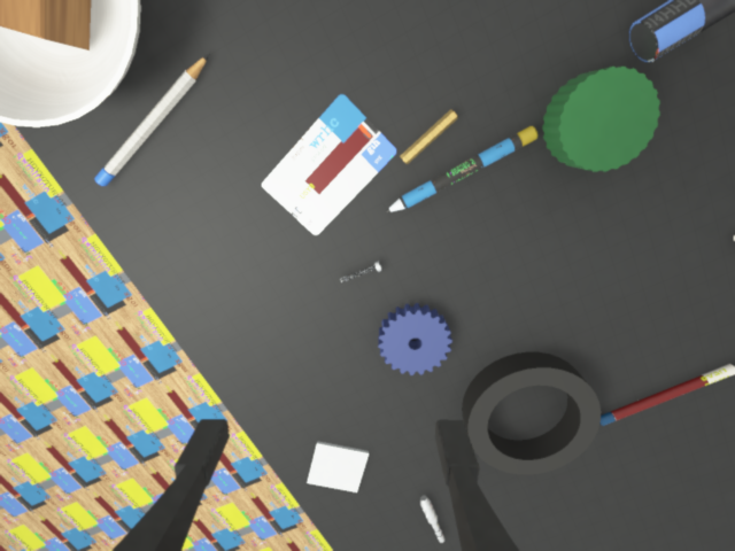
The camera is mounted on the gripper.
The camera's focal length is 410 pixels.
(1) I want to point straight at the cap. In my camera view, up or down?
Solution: up
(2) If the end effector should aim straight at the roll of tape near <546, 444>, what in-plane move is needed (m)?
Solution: 0.171 m right, 0.161 m down
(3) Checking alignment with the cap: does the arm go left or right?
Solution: right
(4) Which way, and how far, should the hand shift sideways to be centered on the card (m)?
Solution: 0.013 m left
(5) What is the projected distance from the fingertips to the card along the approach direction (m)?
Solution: 0.182 m
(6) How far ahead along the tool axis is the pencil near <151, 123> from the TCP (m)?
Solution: 0.176 m
